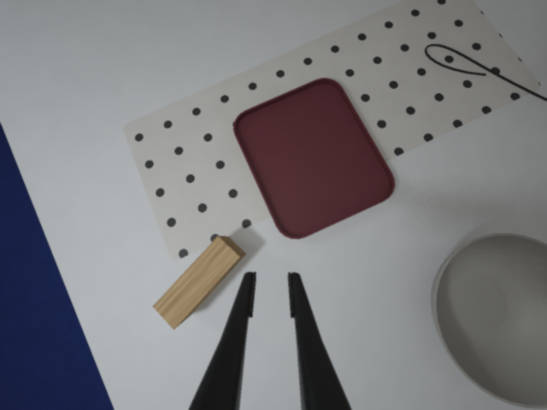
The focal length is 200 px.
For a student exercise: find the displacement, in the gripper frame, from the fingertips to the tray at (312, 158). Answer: 6.3 centimeters to the right, then 0.3 centimeters up, then 23.9 centimeters forward
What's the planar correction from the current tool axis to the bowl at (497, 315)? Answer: 30.8 centimeters to the right, then 17.5 centimeters down
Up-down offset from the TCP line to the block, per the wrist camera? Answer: 11.5 centimeters down
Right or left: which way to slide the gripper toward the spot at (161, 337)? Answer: left
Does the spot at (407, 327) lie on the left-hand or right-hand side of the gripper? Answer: right
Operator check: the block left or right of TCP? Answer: left
